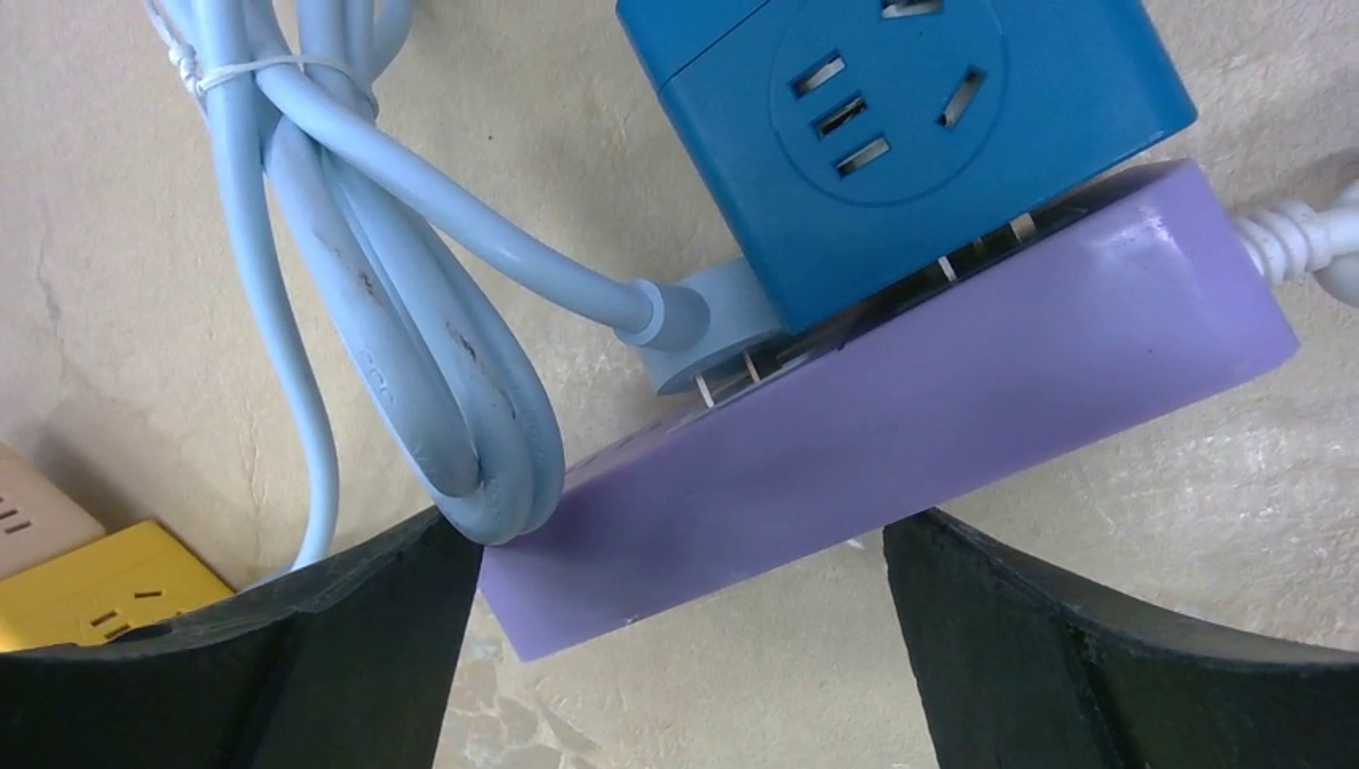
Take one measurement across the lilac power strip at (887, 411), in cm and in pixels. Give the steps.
True size ≈ 14.5 cm
Opposite edges: (486, 594), (1242, 250)
Size in pixels = √((1242 − 486)² + (594 − 250)²) = 831 px
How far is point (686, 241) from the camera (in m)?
0.17
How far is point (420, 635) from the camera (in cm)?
11.2
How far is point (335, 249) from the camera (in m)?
0.10
